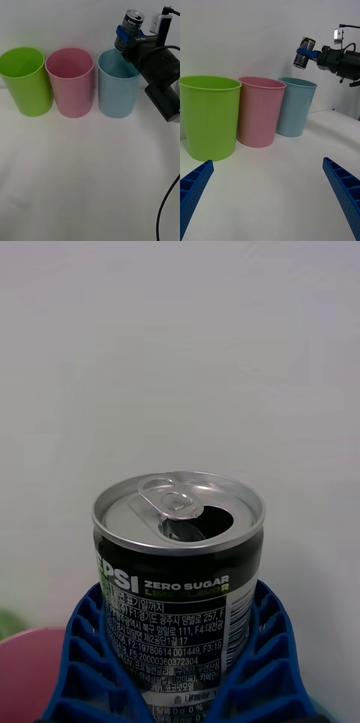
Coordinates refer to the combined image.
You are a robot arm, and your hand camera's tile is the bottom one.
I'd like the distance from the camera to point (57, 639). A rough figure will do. 29cm.
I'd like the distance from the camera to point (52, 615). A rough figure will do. 32cm.
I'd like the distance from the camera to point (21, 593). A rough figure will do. 33cm.
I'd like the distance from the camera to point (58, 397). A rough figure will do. 23cm.
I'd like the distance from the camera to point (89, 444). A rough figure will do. 23cm.
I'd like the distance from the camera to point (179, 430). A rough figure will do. 20cm.
